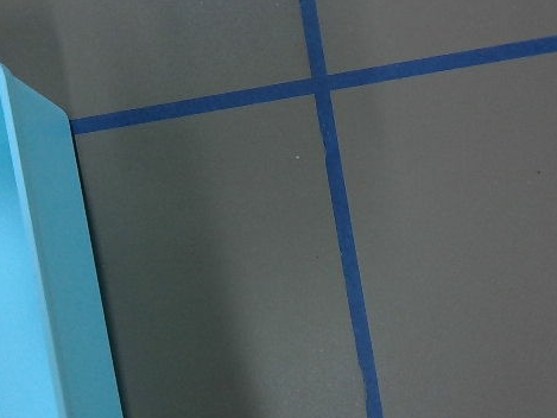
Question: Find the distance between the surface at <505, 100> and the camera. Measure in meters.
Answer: It's about 0.356 m away.

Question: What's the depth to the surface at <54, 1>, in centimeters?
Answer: The depth is 34.9 cm.

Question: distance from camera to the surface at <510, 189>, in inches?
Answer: 14.1 in or so.

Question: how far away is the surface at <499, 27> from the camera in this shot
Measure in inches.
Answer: 13.9 in, roughly.

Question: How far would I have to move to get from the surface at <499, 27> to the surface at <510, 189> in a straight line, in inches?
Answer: That's roughly 4.1 in.

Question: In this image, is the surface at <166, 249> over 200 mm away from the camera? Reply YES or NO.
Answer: YES

